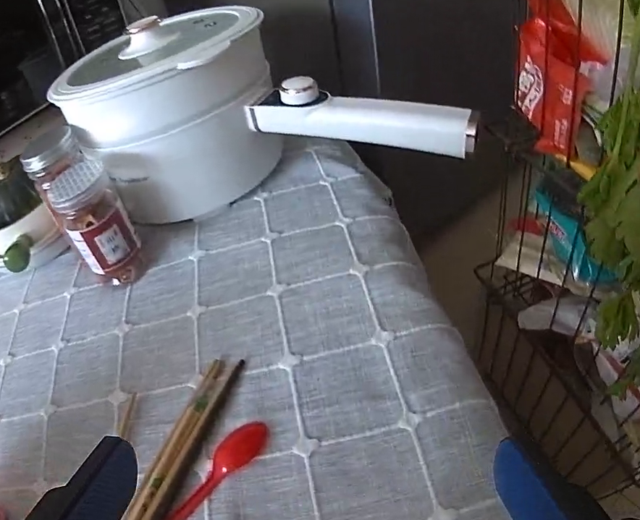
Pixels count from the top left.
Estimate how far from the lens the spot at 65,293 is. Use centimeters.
41.9 centimeters
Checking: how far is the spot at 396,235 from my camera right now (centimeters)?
41.6 centimeters
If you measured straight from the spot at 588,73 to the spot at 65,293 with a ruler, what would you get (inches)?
20.0 inches
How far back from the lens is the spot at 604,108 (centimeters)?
24.4 centimeters
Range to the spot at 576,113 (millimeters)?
262 millimeters
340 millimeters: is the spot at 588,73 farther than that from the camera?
nope
